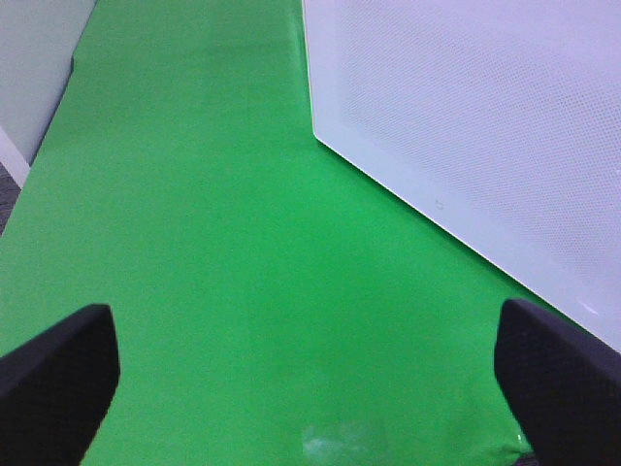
Input: What's the distance from my viewpoint to point [106, 124]? In millimeters, please. Tell me briefly.
Output: It's roughly 608 mm from the lens.
Input: Tell me how far into the scene point [166, 399] sits, measured from the camera. In millimeters, please. Tell me briefly.
Output: Around 379 mm.
Input: distance camera point [174, 423]
In millimeters, please. Tell me briefly.
Output: Depth: 366 mm.
